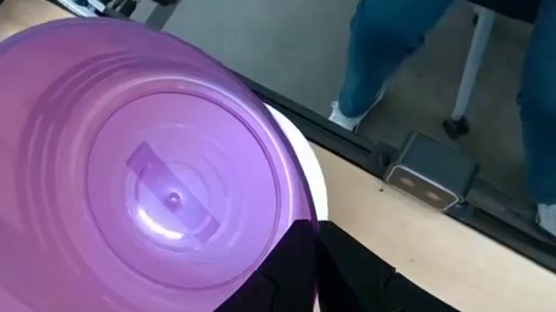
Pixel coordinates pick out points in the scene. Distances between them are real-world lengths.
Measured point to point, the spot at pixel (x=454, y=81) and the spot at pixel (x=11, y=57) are 108 centimetres apart.
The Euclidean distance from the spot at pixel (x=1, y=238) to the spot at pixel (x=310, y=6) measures 119 centimetres.
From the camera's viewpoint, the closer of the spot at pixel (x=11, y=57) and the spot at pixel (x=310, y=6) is the spot at pixel (x=11, y=57).
